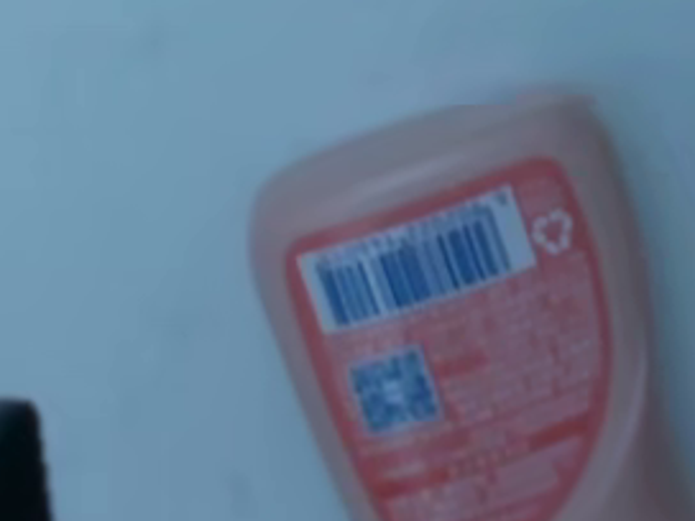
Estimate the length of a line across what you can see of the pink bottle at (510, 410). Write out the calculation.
Real size ≈ 4.9 cm
Opposite edges: (329, 468), (656, 364)
Size in the image = √((656 − 329)² + (468 − 364)²) = 343 px
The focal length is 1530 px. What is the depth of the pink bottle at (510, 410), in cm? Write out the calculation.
Depth = focal length × real size / size in the image = 1530 × 4.9 / 343 = 21.9 cm
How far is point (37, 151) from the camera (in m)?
0.234
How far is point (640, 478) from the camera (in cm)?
21.8
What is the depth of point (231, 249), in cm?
23.9
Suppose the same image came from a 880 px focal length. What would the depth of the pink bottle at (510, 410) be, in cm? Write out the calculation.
Depth = focal length × real size / size in the image = 880 × 4.9 / 343 = 12.6 cm
